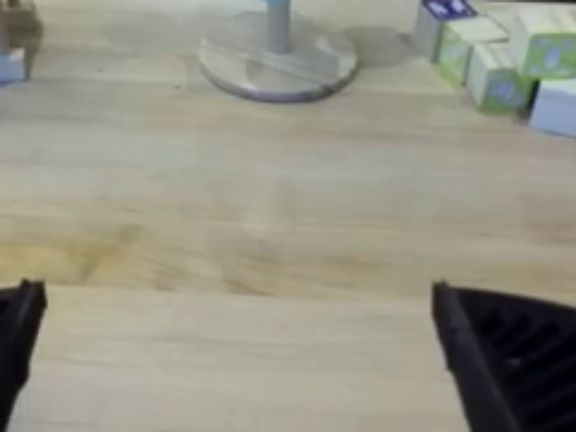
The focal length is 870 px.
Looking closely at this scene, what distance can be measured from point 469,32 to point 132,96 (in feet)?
0.690

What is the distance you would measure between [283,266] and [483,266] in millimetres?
97

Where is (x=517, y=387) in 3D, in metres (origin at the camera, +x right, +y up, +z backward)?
(0.037, -0.028, -0.143)

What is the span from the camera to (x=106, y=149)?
0.486 meters

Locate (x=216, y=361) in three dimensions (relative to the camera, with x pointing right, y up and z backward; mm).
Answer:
(-31, -62, -372)

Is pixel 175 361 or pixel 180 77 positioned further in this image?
pixel 180 77

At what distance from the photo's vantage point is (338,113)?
52.6 centimetres

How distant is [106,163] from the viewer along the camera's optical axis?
1.555 ft

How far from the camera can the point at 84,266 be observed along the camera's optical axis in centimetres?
41.1

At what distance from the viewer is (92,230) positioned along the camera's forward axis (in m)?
0.431

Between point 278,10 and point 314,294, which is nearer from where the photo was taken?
point 314,294

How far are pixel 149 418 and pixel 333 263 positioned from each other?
0.404 ft

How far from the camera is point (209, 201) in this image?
0.455 m

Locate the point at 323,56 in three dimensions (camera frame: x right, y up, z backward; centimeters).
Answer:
(2.2, 10.2, -55.8)

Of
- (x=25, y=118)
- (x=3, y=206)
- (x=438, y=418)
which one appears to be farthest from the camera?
(x=25, y=118)

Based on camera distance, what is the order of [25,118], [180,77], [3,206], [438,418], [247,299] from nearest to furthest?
[438,418], [247,299], [3,206], [25,118], [180,77]

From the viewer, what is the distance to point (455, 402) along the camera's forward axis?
36.4 cm

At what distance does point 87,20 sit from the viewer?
1.968 ft

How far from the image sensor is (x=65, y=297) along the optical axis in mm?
395

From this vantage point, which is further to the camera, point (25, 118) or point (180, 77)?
point (180, 77)

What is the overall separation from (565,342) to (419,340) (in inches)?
9.49

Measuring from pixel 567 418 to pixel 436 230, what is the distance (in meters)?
0.315

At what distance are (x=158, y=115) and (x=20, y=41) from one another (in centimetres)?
12.8
